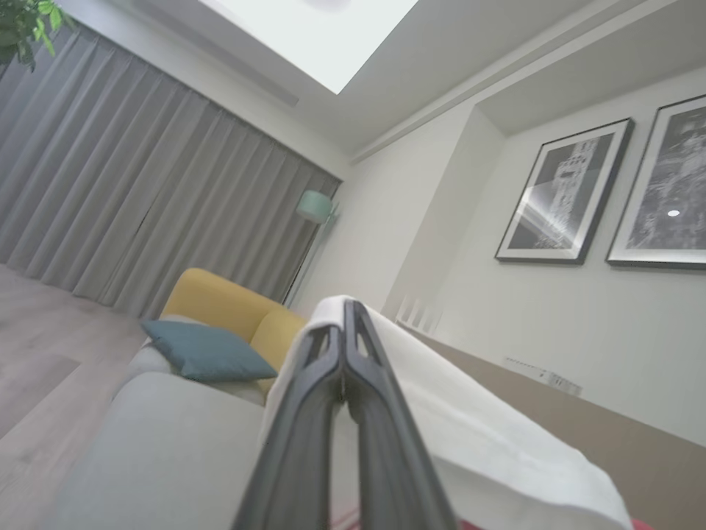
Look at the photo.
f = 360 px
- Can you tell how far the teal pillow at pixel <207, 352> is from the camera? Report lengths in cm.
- 144.0 centimeters.
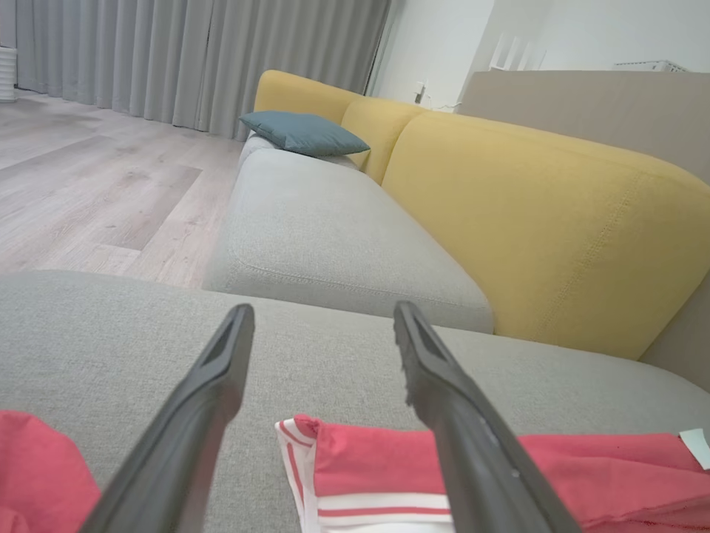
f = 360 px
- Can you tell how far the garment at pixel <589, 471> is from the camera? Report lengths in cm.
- 28.0 centimeters.
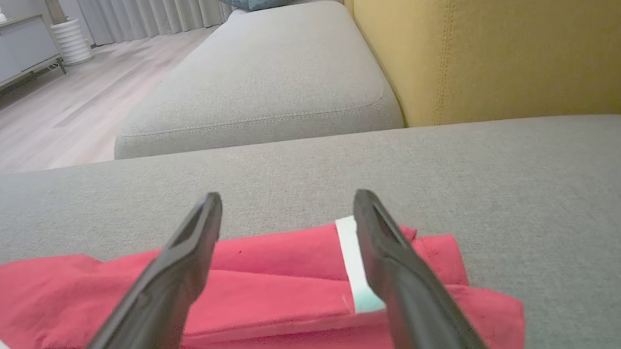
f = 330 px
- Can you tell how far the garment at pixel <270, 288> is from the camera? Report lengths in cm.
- 17.9 centimeters.
